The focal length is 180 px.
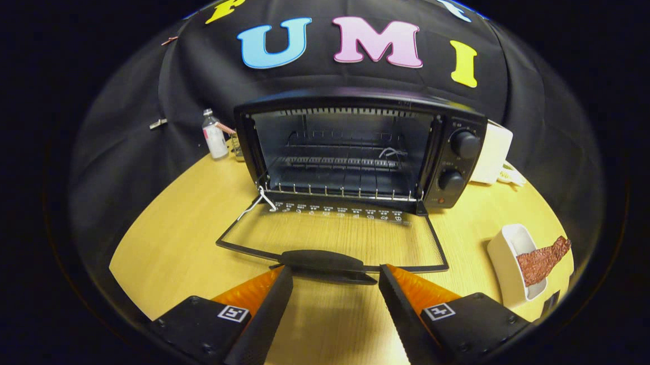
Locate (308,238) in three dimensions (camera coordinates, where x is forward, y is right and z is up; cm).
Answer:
(24.1, -2.3, -8.9)

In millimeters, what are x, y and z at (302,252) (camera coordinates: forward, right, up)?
(162, -23, -76)

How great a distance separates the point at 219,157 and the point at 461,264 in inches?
25.81

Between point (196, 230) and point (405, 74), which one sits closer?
point (196, 230)

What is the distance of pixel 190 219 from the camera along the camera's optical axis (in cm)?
30.0

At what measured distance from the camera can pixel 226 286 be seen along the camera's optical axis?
0.177 meters

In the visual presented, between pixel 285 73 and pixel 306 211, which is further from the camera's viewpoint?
pixel 285 73

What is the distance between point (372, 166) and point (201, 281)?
14.12 inches

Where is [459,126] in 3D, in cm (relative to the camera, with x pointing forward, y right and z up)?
(15.9, 15.3, 7.9)

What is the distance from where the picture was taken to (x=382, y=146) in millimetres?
366

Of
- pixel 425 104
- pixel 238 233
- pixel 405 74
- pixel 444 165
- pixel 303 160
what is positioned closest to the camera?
pixel 425 104

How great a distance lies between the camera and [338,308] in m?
0.150

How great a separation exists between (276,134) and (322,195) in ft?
0.479

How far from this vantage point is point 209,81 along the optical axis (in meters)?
0.577

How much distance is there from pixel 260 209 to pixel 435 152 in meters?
0.286

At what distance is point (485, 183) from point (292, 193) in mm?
419

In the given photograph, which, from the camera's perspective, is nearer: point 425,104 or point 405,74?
point 425,104

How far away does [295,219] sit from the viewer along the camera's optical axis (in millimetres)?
274

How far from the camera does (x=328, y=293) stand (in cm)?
16.8

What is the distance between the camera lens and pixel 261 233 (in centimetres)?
25.9

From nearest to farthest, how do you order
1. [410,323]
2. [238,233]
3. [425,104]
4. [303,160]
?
[410,323], [425,104], [238,233], [303,160]

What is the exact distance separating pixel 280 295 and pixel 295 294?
0.093m

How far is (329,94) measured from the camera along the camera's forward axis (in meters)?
0.184
